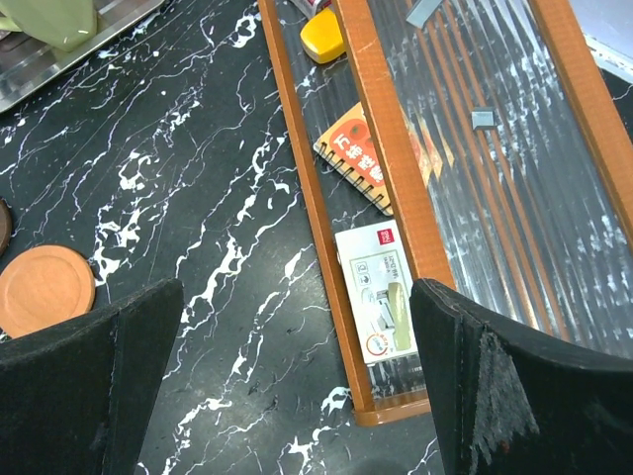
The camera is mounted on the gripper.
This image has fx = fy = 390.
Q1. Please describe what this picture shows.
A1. A dark gripper is positioned above a marbled surface beside a wooden-framed rack with clear panels that holds a notebook, a white package and a yellow item, with a round object at the left and a metal tray in the upper left corner.

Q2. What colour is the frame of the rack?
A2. The frame of the rack is orange-brown.

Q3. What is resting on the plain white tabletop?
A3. The tabletop is black with white veining.

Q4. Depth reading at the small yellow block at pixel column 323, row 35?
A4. 38.8 centimetres

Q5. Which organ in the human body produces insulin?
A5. The pancreas.

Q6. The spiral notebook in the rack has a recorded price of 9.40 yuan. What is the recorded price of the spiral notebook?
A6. The recorded price of the spiral notebook is 9.40 yuan.

